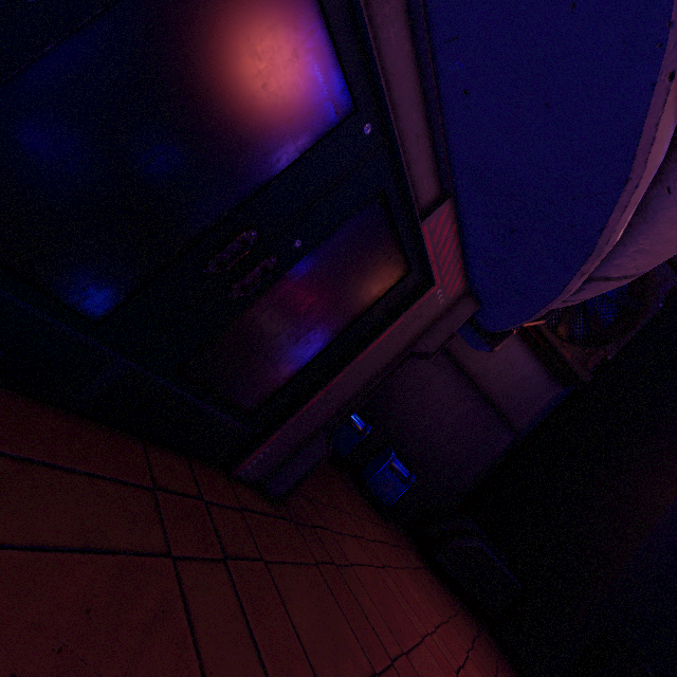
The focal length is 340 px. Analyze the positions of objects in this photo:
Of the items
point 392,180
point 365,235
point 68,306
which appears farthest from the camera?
point 365,235

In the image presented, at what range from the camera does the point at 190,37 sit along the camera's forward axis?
4.78ft

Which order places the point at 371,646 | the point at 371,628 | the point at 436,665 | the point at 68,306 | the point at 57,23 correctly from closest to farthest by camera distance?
the point at 57,23 < the point at 68,306 < the point at 371,646 < the point at 371,628 < the point at 436,665

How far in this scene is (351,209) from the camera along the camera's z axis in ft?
7.66

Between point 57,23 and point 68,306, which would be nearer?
point 57,23

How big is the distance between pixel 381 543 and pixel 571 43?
636 cm

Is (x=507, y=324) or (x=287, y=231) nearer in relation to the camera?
(x=287, y=231)

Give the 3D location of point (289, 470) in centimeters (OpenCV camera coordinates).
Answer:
(-49, 131, 337)

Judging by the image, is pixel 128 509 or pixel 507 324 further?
pixel 507 324

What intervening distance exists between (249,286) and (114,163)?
0.90 meters

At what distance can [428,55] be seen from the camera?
1.97m

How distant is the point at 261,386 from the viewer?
2799 mm

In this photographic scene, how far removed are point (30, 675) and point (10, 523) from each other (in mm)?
515

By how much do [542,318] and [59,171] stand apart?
4.59 meters

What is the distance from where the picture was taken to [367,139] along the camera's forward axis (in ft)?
6.97

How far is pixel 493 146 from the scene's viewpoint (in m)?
2.09

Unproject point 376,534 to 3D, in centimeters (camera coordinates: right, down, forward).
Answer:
(65, 339, 585)

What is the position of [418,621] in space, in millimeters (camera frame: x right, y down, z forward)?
(1005, 3563, 4262)

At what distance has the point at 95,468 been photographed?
71.6 inches

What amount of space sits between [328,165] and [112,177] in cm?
115

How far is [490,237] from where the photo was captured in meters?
2.72

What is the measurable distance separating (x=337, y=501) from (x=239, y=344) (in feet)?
13.0

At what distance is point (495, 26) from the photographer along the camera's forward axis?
1.61 meters
